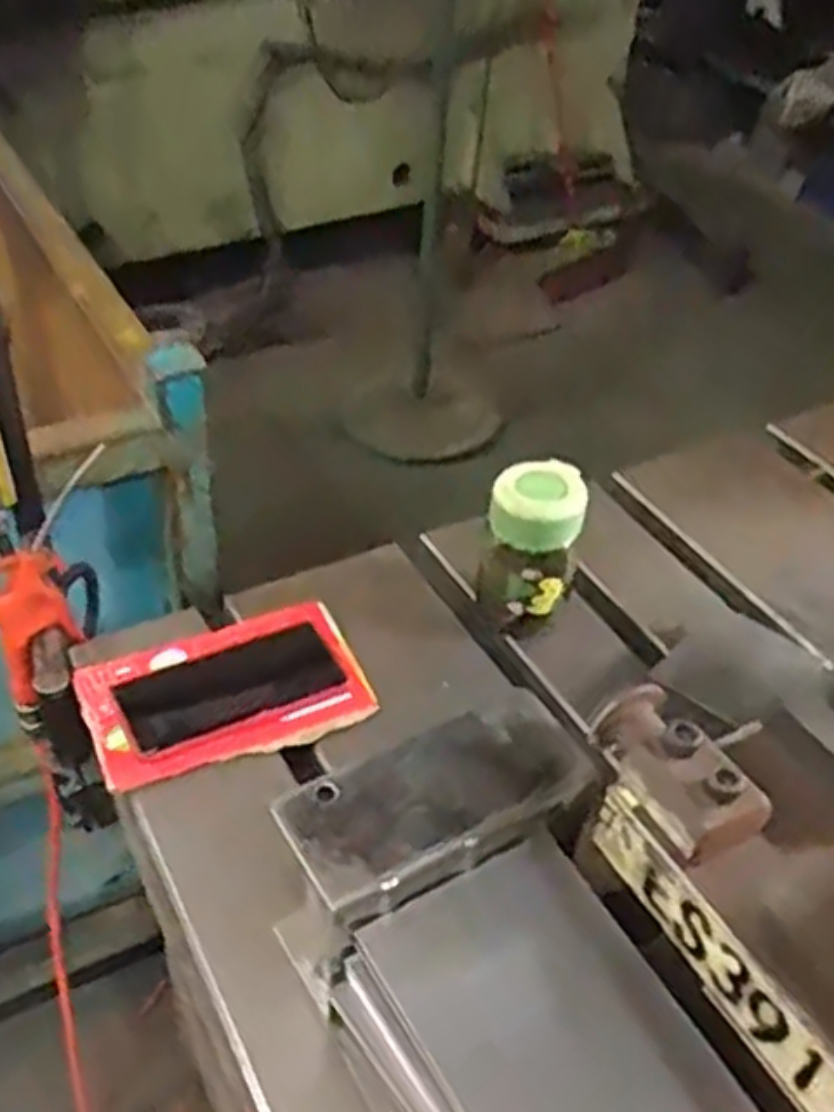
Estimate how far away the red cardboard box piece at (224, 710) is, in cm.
77.3
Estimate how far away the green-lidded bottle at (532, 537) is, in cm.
79.0
